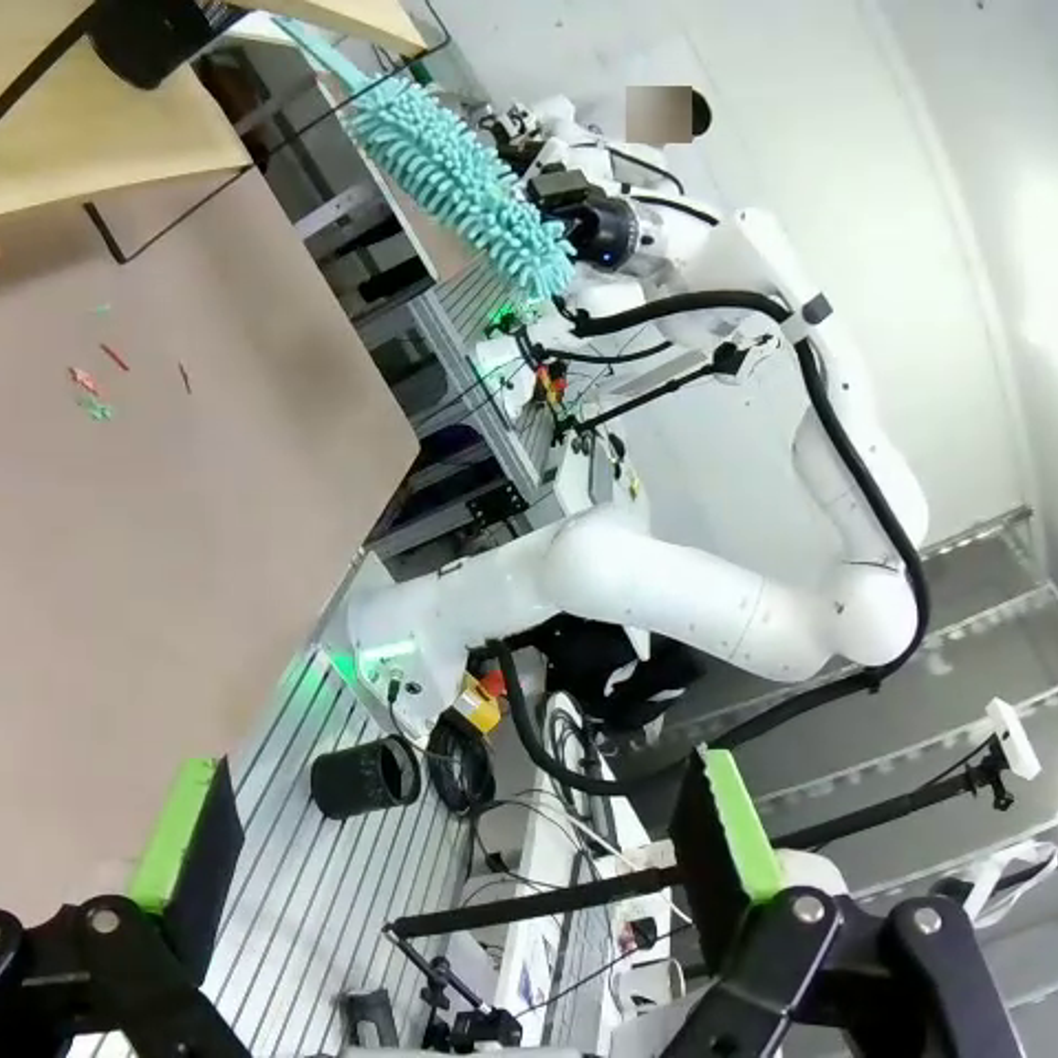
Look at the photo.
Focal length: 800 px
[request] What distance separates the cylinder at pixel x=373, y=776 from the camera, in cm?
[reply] 86.4 cm
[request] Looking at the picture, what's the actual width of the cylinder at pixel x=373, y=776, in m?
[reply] 0.075 m
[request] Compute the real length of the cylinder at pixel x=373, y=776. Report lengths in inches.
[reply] 4.9 in
